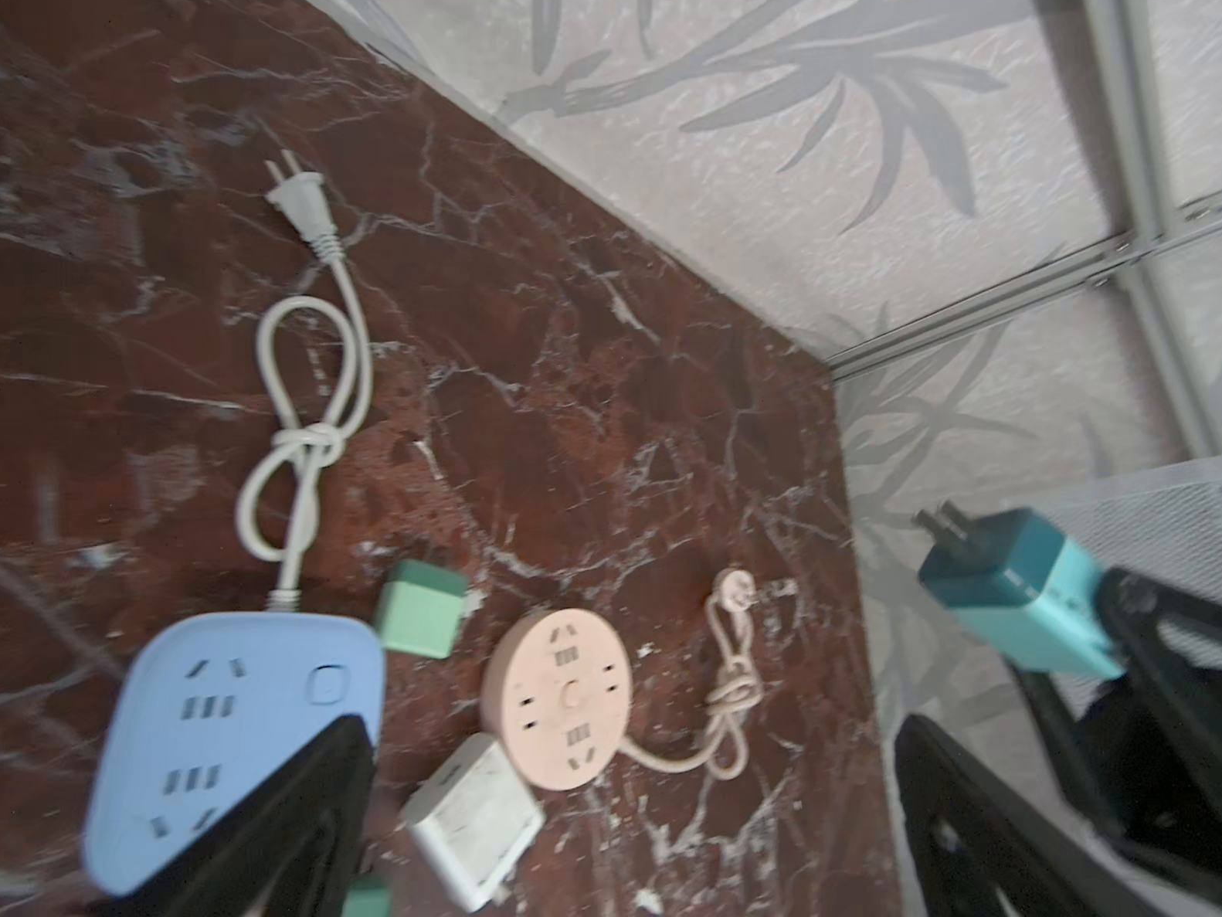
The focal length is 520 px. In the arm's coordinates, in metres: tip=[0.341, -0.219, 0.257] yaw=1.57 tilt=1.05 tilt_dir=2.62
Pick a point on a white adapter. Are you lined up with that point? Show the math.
White adapter: pixel (473, 815)
Spot straight below the gripper: (313, 705)
Offset right in the image ≈ 0.080 m
Offset up in the image ≈ -0.052 m
Image right, in the arm's axes = (cos(yaw), sin(yaw)) = (cos(1.57), sin(1.57)) = (0.001, 1.000)
Image up, in the arm's axes = (-sin(yaw), cos(yaw)) = (-1.000, 0.001)
Move = offset right * image right + offset up * image up = 0.080 * (0.001, 1.000) + (-0.052) * (-1.000, 0.001) = (0.052, 0.080) m
New position = tip + move = (0.341, -0.219) + (0.052, 0.080) = (0.393, -0.139) m
Distance to move = sqrt(0.052^2 + 0.080^2) = 0.095 m
Lined up (within 0.02 m)? 0.095 >= 0.02, so no
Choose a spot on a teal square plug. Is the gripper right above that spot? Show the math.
Teal square plug: pixel (421, 602)
Spot straight below the gripper: (313, 705)
Offset right in the image ≈ 0.038 m
Offset up in the image ≈ 0.049 m
Image right, in the arm's axes = (cos(yaw), sin(yaw)) = (cos(1.57), sin(1.57)) = (0.001, 1.000)
Image up, in the arm's axes = (-sin(yaw), cos(yaw)) = (-1.000, 0.001)
Move = offset right * image right + offset up * image up = 0.038 * (0.001, 1.000) + 0.049 * (-1.000, 0.001) = (-0.049, 0.038) m
New position = tip + move = (0.341, -0.219) + (-0.049, 0.038) = (0.292, -0.181) m
Distance to move = sqrt((-0.049)^2 + 0.038^2) = 0.062 m
Lined up (within 0.02 m)? 0.062 >= 0.02, so no
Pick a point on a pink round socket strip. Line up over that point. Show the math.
Pink round socket strip: pixel (555, 690)
Spot straight below the gripper: (313, 705)
Offset right in the image ≈ 0.131 m
Offset up in the image ≈ 0.005 m
Image right, in the arm's axes = (cos(yaw), sin(yaw)) = (cos(1.57), sin(1.57)) = (0.001, 1.000)
Image up, in the arm's axes = (-sin(yaw), cos(yaw)) = (-1.000, 0.001)
Move = offset right * image right + offset up * image up = 0.131 * (0.001, 1.000) + 0.005 * (-1.000, 0.001) = (-0.005, 0.131) m
New position = tip + move = (0.341, -0.219) + (-0.005, 0.131) = (0.336, -0.088) m
Distance to move = sqrt((-0.005)^2 + 0.131^2) = 0.131 m
Already lined up (within 0.02 m)? 0.131 >= 0.02, so no
